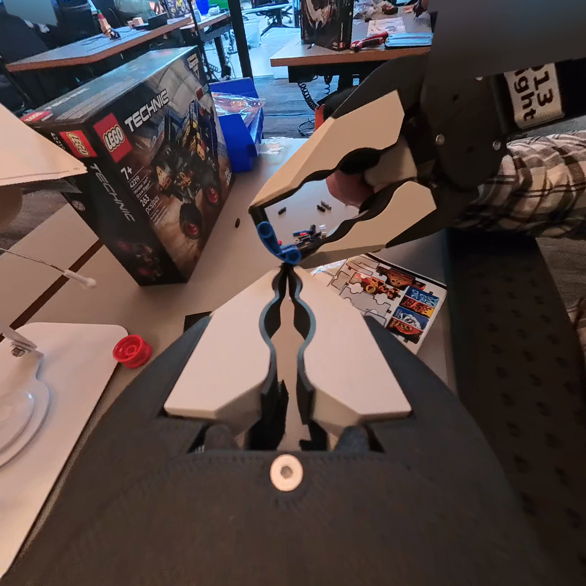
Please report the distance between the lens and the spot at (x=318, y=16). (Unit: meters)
1.28 m.

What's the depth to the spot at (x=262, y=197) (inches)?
5 in.

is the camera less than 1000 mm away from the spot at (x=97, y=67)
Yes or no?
No.

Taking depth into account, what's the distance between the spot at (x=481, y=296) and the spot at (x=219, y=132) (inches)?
17 in.

